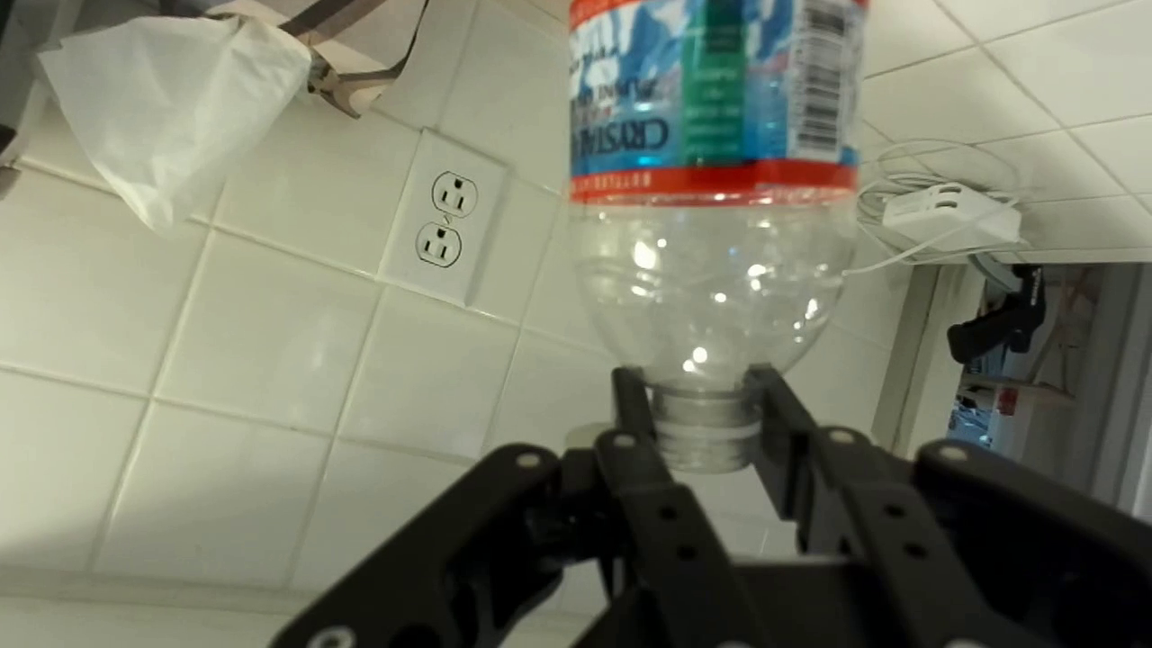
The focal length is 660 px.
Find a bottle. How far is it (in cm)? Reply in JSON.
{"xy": [714, 82], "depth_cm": 12.8}
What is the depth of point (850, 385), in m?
0.727
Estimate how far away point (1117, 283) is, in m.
1.417
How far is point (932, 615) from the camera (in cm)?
7.5
